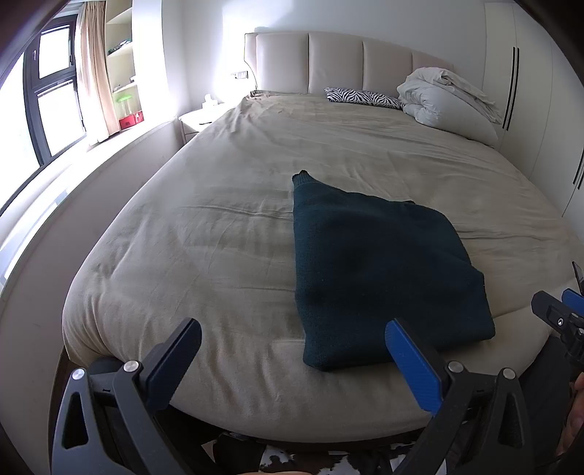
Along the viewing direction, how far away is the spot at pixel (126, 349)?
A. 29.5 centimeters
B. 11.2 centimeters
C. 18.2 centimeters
C
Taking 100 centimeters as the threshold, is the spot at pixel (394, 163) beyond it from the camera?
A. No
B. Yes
A
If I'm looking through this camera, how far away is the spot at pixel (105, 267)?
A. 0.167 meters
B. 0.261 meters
B
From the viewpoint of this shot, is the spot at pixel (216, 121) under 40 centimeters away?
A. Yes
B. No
B
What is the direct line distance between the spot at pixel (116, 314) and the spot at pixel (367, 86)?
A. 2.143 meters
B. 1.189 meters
A
